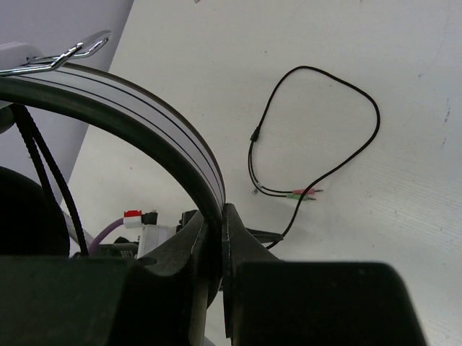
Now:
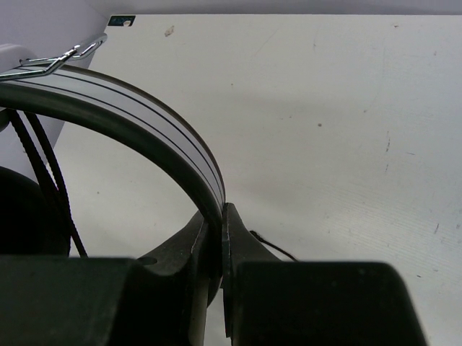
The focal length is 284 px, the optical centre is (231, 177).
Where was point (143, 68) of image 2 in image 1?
[172, 39]
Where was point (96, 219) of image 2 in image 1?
[129, 194]
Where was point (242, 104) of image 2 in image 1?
[276, 72]
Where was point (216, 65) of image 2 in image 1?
[248, 31]
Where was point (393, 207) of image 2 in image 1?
[450, 187]
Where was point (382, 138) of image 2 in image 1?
[440, 107]
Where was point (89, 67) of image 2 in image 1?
[119, 41]
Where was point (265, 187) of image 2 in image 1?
[300, 162]
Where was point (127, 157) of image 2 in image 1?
hidden
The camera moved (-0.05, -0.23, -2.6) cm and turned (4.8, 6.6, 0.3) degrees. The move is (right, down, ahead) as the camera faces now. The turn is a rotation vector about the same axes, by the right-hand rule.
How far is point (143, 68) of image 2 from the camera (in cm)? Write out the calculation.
Same point in image 1: (172, 39)
Lens distortion: small
Without the rotation = (172, 39) rotated by (-4.8, -6.6, -0.3) degrees = (139, 64)
Disparity in x = 139 - 143 = -4 px, too small to triangulate
Depth ~ 72.4 cm
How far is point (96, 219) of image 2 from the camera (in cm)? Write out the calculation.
Same point in image 1: (129, 194)
Lens distortion: small
Without the rotation = (129, 194) rotated by (-4.8, -6.6, -0.3) degrees = (89, 220)
Disparity in x = 89 - 96 = -7 px, too small to triangulate
Depth ~ 66.8 cm
